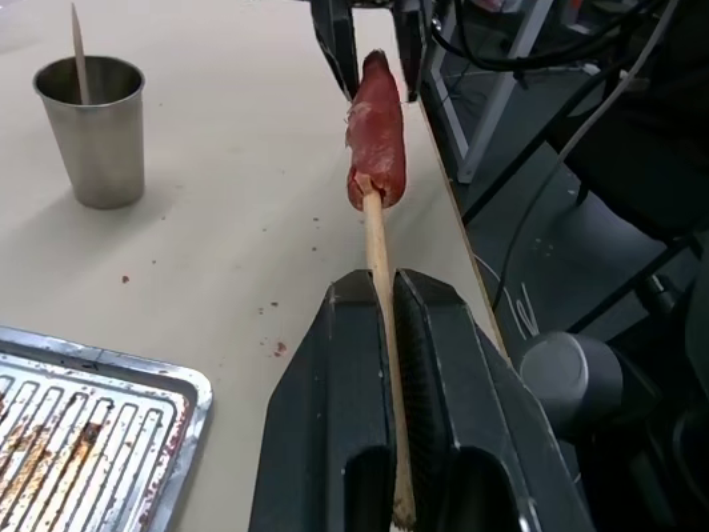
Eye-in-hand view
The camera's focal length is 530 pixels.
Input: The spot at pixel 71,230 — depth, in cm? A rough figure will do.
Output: I'd say 32 cm.
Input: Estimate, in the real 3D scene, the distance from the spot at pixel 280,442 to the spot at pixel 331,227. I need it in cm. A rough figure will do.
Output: They're about 30 cm apart.
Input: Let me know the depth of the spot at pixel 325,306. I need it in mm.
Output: 78 mm or so.
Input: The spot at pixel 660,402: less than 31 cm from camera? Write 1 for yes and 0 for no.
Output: 0
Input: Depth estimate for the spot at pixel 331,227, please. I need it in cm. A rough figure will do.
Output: About 36 cm.
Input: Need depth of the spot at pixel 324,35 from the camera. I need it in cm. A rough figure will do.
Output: 20 cm or so.
